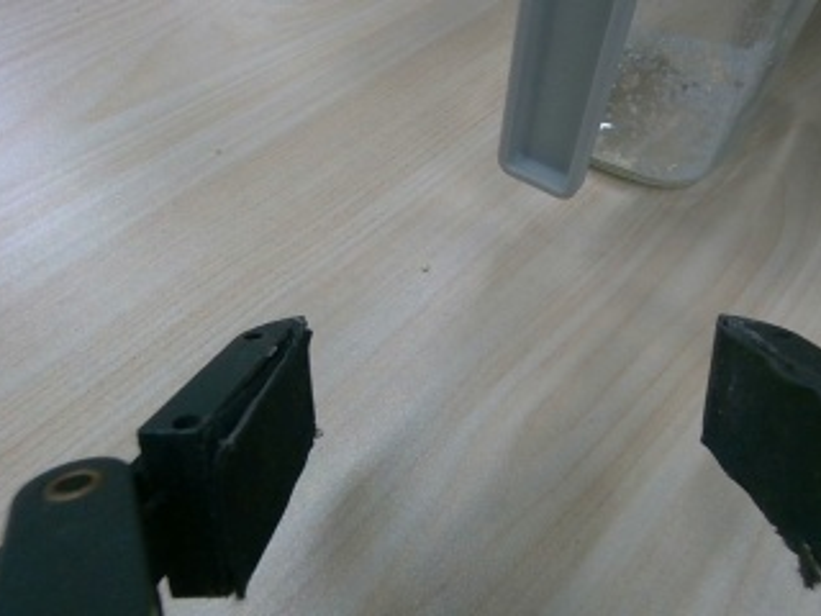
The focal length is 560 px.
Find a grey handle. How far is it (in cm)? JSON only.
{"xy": [570, 32], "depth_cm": 11.2}
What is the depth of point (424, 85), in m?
0.20
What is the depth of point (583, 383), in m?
0.14
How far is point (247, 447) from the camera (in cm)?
7.0
